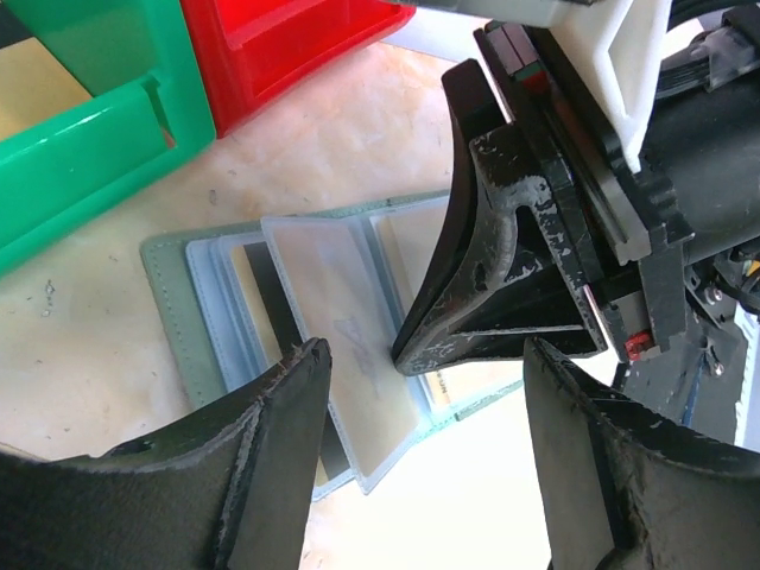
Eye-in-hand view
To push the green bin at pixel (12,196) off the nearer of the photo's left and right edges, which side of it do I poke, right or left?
right
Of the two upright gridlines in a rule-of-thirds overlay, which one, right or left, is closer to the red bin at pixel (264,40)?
left
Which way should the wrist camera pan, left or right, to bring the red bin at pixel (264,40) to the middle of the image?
left
